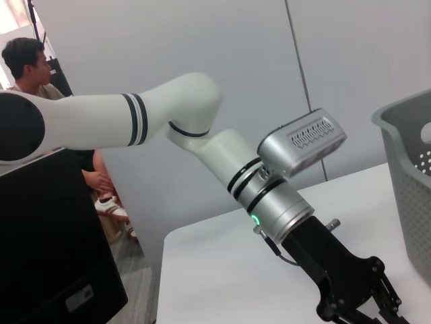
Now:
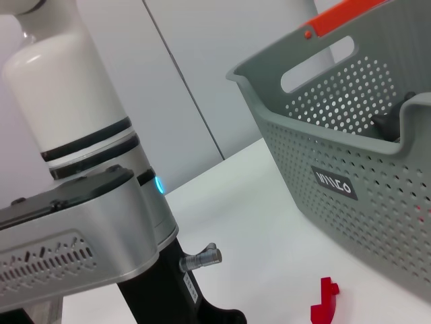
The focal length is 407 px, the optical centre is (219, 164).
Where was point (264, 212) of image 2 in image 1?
[368, 249]
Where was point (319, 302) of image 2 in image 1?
out of view
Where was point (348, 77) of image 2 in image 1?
out of view
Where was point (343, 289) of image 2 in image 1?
out of view
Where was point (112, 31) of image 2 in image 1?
[254, 41]
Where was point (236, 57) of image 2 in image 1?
[364, 84]
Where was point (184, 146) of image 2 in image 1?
hidden
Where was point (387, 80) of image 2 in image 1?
out of view
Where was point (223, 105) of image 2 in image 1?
[340, 128]
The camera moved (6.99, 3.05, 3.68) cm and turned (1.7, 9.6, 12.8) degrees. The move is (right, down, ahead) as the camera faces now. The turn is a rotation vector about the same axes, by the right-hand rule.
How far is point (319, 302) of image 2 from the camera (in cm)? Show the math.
In image 1: out of view, so can't triangulate
Depth ~ 37.9 cm
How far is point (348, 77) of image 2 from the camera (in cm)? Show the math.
In image 1: out of view, so can't triangulate
Depth ~ 51.9 cm
